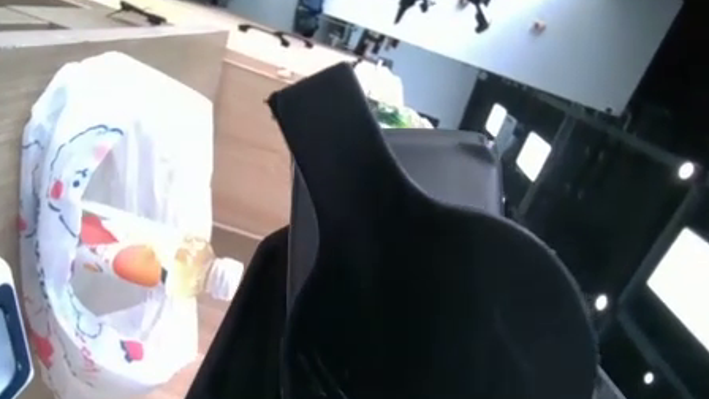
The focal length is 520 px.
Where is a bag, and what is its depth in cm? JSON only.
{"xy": [116, 171], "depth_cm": 50.6}
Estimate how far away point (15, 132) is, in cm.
38.3
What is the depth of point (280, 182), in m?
0.938
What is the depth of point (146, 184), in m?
0.532
